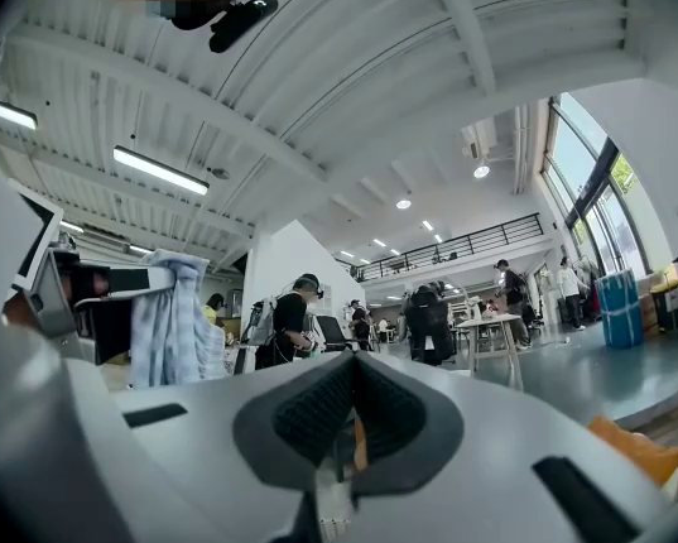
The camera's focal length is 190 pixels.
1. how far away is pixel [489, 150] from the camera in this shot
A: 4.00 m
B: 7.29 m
A
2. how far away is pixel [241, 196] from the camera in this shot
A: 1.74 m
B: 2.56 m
B
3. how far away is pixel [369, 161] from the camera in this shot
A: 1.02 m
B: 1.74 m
B
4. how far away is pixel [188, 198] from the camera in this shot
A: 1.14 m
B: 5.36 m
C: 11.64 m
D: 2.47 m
D
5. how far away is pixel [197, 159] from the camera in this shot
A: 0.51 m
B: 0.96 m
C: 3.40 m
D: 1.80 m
D
